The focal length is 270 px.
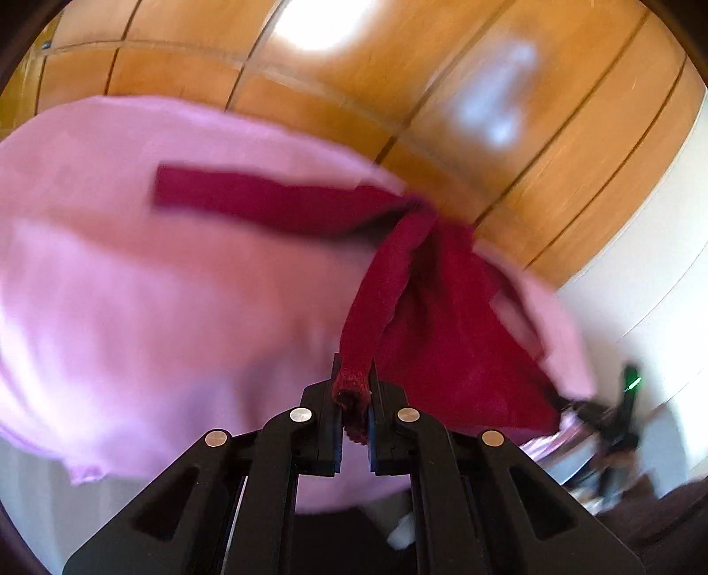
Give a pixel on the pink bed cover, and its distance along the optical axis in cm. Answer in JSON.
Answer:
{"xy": [133, 310], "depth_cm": 15.1}

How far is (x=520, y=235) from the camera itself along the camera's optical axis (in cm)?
81.1

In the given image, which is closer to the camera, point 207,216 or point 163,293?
point 163,293

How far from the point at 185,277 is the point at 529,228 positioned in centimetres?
97.9

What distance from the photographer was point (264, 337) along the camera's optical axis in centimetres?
20.6

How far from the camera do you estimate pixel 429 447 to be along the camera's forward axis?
6.1cm

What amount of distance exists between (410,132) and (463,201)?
263 millimetres

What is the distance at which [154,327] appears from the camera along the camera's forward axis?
0.510 ft

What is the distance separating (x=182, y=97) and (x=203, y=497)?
0.67m

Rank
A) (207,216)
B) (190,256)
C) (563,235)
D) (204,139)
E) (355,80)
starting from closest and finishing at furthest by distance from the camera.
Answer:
1. (190,256)
2. (207,216)
3. (204,139)
4. (355,80)
5. (563,235)

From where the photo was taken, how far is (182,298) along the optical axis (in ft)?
0.60

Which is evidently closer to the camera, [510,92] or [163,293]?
[163,293]

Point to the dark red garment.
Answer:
[447, 336]

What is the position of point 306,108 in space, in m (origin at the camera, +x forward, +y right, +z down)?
(0.469, -0.100, -0.392)

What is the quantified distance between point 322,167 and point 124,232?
353 mm

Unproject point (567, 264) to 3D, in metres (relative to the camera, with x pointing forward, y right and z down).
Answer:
(0.960, 0.978, -0.137)

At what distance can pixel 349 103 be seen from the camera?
0.47 metres

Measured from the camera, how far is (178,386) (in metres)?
0.14

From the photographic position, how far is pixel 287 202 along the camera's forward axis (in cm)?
29.4
